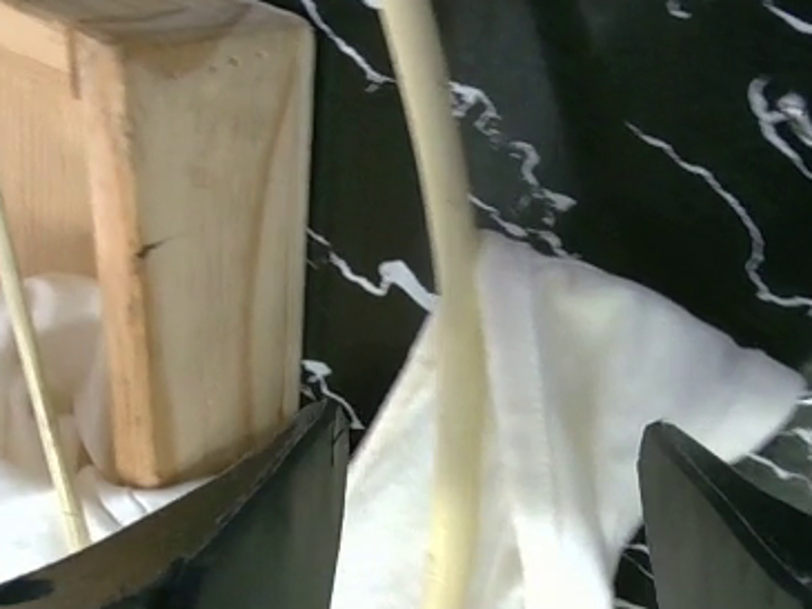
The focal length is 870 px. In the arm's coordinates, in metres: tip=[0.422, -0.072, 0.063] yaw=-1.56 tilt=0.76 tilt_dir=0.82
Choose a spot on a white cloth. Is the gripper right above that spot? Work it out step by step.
White cloth: at (592, 356)
Going straight down, the gripper lands at: (538, 408)
Offset right in the picture ~ 0.006 m
Offset up in the picture ~ 0.009 m
Picture right, in the arm's axes = (cos(yaw), sin(yaw)) = (cos(-1.56), sin(-1.56)) = (0.011, -1.000)
Picture up, in the arm's axes = (-sin(yaw), cos(yaw)) = (1.000, 0.011)
Move = offset right * picture right + offset up * picture up = 0.006 * (0.011, -1.000) + 0.009 * (1.000, 0.011) = (0.009, -0.006) m
New position = tip + move = (0.422, -0.072) + (0.009, -0.006) = (0.431, -0.078) m
Distance to move = sqrt(0.009**2 + (-0.006)**2) = 0.011 m
Lined up (within 0.02 m)? 0.011 < 0.02, so yes
